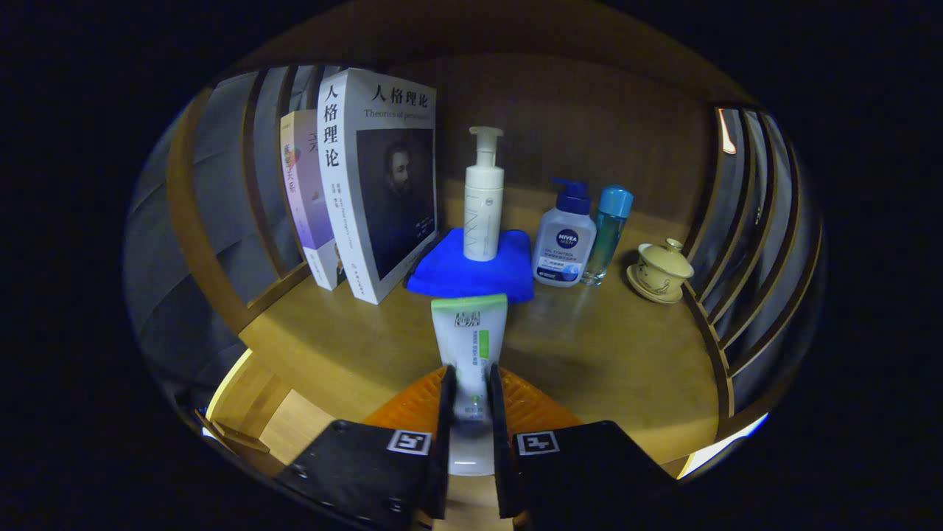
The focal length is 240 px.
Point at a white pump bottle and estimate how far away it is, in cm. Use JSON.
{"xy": [483, 199], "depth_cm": 24.4}
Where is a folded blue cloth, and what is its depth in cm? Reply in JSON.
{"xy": [471, 274], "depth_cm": 25.2}
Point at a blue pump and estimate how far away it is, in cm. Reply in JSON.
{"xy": [565, 240], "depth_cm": 23.2}
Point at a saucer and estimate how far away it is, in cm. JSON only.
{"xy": [651, 296], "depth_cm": 23.8}
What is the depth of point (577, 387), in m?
0.164
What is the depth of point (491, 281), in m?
0.245
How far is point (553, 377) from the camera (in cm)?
17.4
